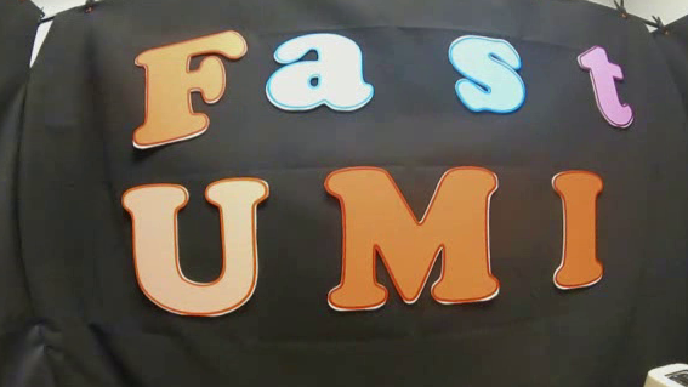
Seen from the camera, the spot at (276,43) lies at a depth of 29.2 inches.
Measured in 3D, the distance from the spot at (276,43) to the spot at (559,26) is 28.8 inches.
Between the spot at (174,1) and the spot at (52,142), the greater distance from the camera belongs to the spot at (174,1).
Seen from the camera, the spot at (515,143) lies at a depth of 28.3 inches.
